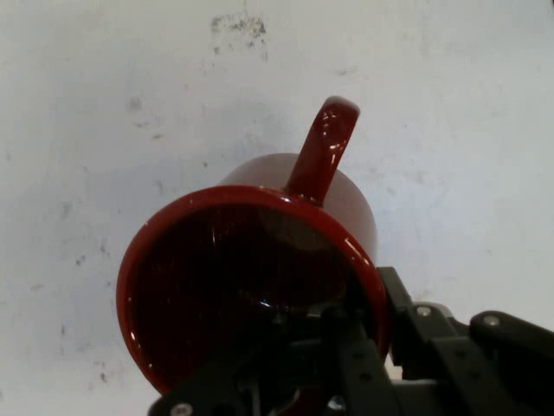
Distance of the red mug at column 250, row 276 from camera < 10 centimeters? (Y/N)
N.
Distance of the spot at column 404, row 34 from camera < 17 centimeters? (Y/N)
N.
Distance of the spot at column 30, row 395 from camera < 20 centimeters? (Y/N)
N.
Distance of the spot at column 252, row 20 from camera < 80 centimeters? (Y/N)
Y.
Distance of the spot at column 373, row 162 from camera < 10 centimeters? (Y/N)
N.
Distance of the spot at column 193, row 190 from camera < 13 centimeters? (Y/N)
N.
